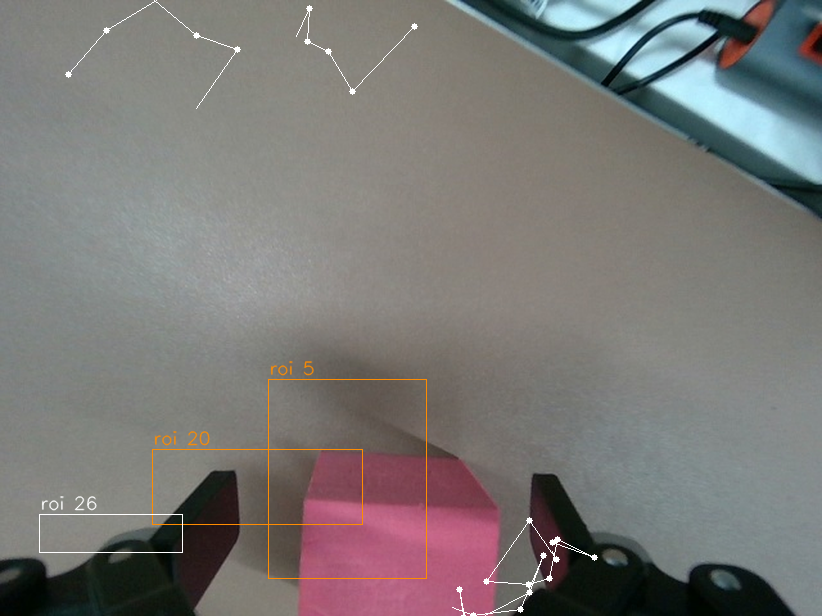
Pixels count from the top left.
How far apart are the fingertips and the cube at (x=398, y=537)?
1.7 centimetres.

